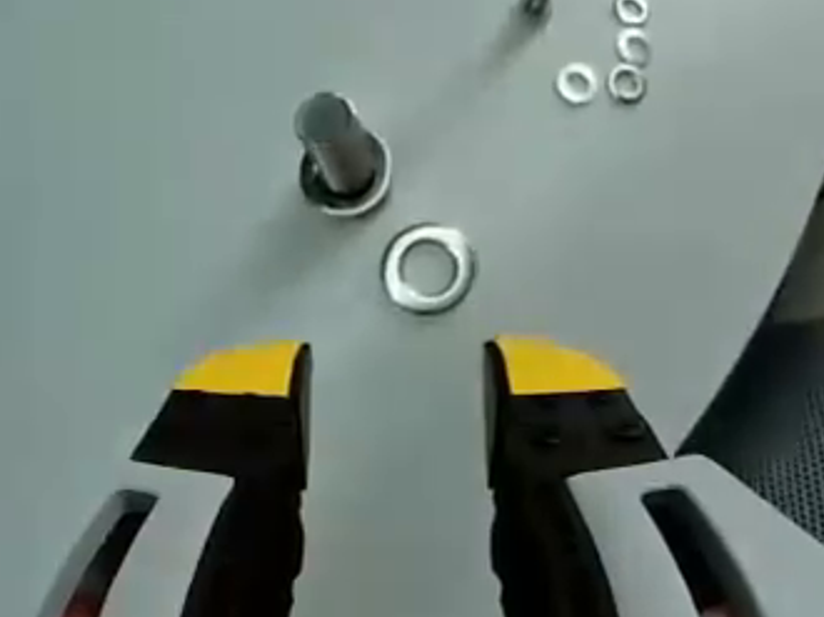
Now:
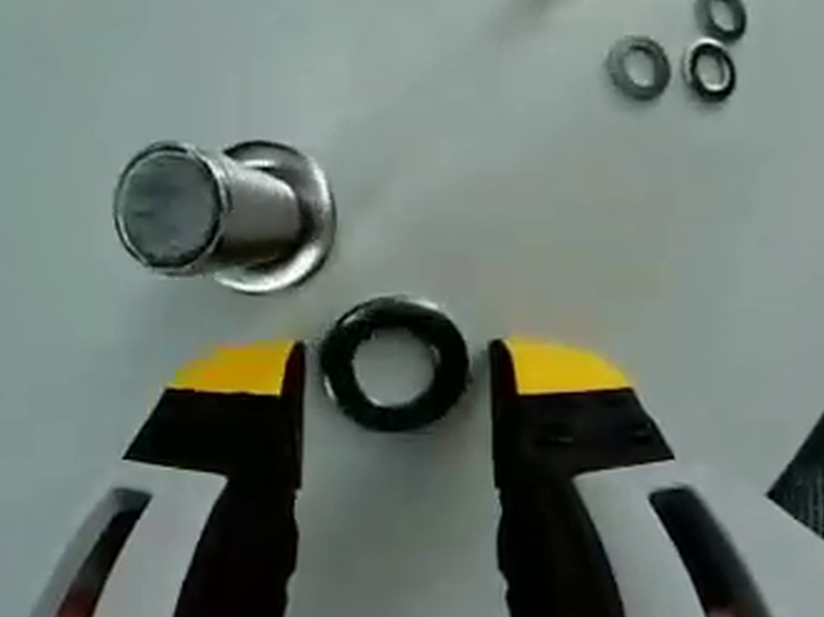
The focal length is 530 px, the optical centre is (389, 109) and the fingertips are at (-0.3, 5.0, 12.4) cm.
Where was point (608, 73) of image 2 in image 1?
[552, 93]
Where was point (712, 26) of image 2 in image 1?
[629, 58]
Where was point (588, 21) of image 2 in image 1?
[539, 62]
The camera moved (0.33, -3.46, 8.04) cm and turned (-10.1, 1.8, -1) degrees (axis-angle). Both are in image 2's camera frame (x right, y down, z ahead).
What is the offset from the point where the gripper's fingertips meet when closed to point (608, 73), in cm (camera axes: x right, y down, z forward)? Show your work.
Same point in image 1: (552, 93)
Lens distortion: small
With the camera's turn undone = (552, 93) rotated by (10.1, -1.8, 1) degrees = (538, 1)
Shift in y = 1 - 73 = -72 px
Pixels from centre = 1 - 109 = -108 px
Depth = (focal length × move down - pixels from centre × move ahead) / shift = (530 × (-3.46) - (-108) × 8.04) / (-72) = (-1833.8 - (-868.32)) / (-72) = -965.48 / (-72) = 13.4 cm
Right of the camera ≈ 5.9 cm
Down from the camera ≈ -1.0 cm
Offset = (right, down, depth) - fingertips = (5.9, -1.0, 13.4) - (-0.3, 5.0, 12.4) = (6.2, -6.0, 1.0) cm
If I closed now, would that point be between the fingertips? no
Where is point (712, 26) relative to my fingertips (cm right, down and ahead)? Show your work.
Same point in image 1: (629, 58)
Lens distortion: too large to triangulate
Estimated depth ≈ 14.2 cm
Right of the camera ≈ 10.1 cm
Down from the camera ≈ -2.6 cm
Offset = (right, down, depth) - fingertips = (10.1, -2.6, 14.2) - (-0.3, 5.0, 12.4) = (10.4, -7.6, 1.8) cm
If I closed now, would that point be between the fingertips? no
